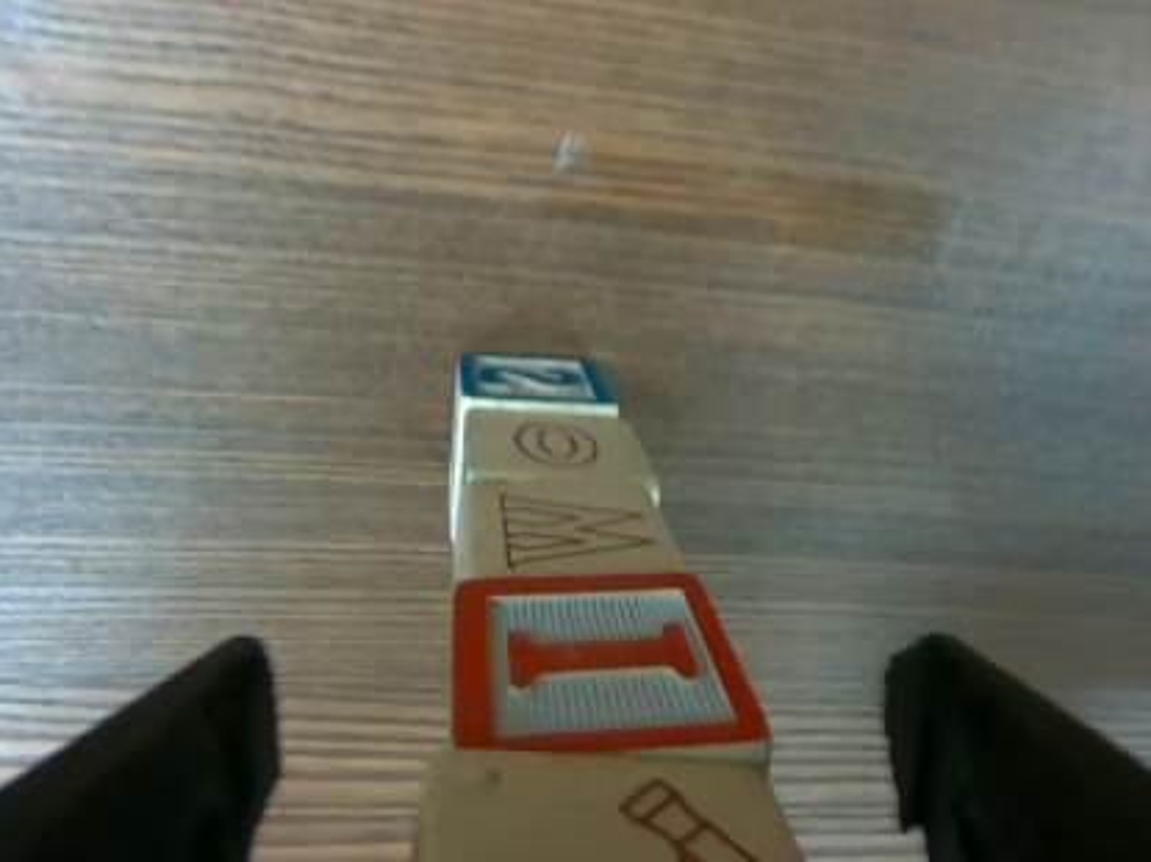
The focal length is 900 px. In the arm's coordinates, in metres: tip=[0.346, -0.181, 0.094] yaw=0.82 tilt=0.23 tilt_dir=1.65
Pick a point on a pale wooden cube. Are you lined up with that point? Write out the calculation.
Pale wooden cube: pixel (520, 805)
Spot straight below the gripper: (589, 683)
Error right in the image: about -0.008 m
Error up in the image: about 0.003 m
Image right, in the arm's axes = (cos(yaw), sin(yaw)) = (cos(0.82), sin(0.82)) = (0.682, 0.731)
Image up, in the arm's axes = (-sin(yaw), cos(yaw)) = (-0.731, 0.682)
Move = error right * image right + error up * image up = -0.008 * (0.682, 0.731) + 0.003 * (-0.731, 0.682) = (-0.008, -0.004) m
New position = tip + move = (0.346, -0.181) + (-0.008, -0.004) = (0.338, -0.185) m
Distance to move = sqrt((-0.008)^2 + (-0.004)^2) = 0.009 m
Lined up (within 0.02 m)? 0.009 < 0.02, so yes
